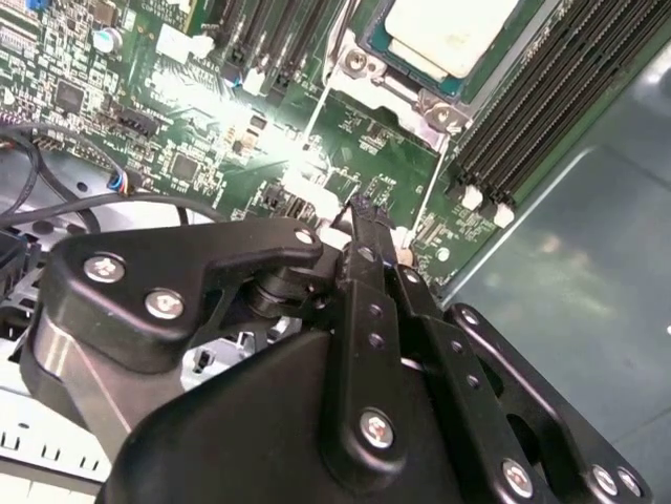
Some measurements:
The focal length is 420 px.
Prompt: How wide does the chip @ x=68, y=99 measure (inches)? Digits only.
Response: 0.5

